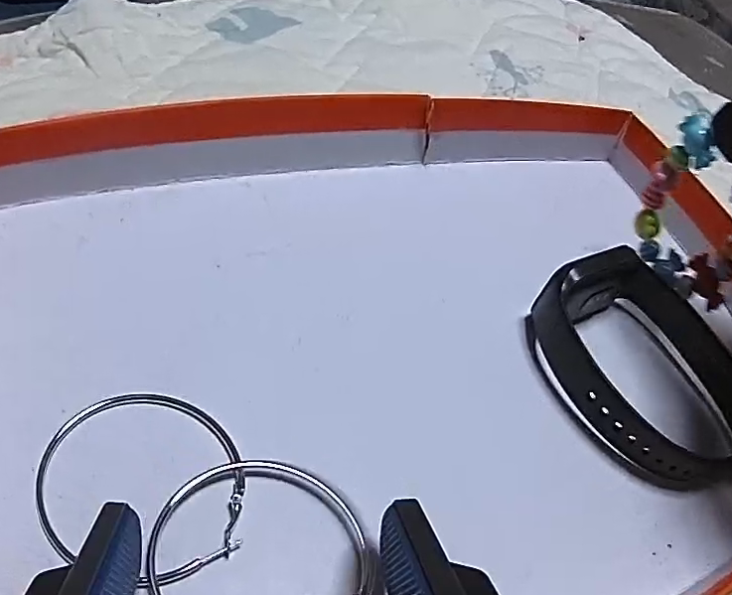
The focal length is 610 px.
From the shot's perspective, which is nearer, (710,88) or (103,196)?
(103,196)

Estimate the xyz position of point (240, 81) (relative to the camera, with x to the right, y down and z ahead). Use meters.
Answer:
(-0.054, -0.100, 0.265)

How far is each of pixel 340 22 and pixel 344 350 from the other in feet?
0.773

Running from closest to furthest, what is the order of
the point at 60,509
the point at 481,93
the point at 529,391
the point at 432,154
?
the point at 60,509
the point at 529,391
the point at 432,154
the point at 481,93

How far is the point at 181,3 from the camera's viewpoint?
0.325 m

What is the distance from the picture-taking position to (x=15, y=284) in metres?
0.160

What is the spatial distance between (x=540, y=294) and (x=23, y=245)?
0.537 feet

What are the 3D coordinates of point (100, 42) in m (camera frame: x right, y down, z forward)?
(-0.125, -0.130, 0.264)

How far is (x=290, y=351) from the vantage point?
167 mm

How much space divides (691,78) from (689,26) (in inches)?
9.22

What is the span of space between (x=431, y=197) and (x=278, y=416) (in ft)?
0.369

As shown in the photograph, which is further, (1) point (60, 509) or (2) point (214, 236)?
(2) point (214, 236)

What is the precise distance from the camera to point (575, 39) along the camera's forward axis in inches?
15.59

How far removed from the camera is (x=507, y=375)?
17.8 cm

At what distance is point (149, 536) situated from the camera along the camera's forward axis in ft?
0.403

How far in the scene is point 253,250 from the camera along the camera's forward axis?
0.189 meters

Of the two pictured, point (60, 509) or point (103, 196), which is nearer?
point (60, 509)

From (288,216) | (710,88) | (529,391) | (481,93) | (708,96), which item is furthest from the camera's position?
(710,88)

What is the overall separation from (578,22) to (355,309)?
0.377 m

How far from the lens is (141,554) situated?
0.391 feet

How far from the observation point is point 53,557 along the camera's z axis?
11.3 centimetres

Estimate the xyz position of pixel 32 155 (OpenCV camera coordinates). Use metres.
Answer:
(-0.106, -0.049, 0.173)

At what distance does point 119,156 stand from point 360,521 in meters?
0.138
